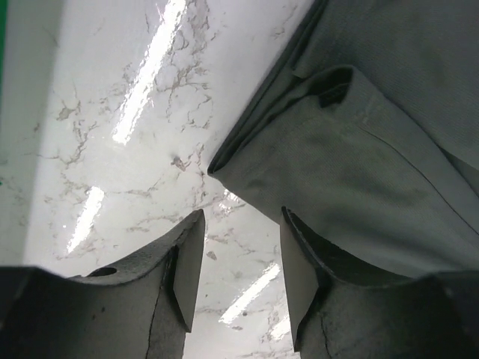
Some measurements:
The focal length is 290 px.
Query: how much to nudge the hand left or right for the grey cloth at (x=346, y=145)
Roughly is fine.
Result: 7 centimetres to the right
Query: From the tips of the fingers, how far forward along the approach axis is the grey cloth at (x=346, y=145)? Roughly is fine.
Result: approx. 5 centimetres
